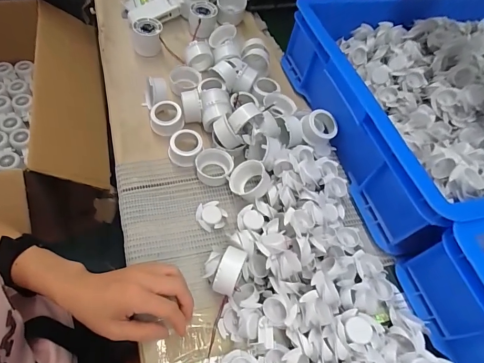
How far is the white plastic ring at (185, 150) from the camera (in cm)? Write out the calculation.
Edge pixels: (185, 128), (185, 167)
Real span ≈ 5.7 cm
Span in the image = 167 − 128 = 39 px
Focal length ≈ 320 px
Depth = focal length × real span / span in the image = 320 × 5.7 / 39 = 46.8 cm
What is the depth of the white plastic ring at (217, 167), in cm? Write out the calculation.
Edge pixels: (195, 166), (234, 166)
Real span ≈ 5.7 cm
Span in the image = 234 − 195 = 39 px
Depth = focal length × real span / span in the image = 320 × 5.7 / 39 = 46.8 cm
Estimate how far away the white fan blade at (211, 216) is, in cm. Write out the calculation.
Edge pixels: (195, 216), (227, 216)
Real span ≈ 4.4 cm
Span in the image = 227 − 195 = 32 px
Depth = focal length × real span / span in the image = 320 × 4.4 / 32 = 44.0 cm
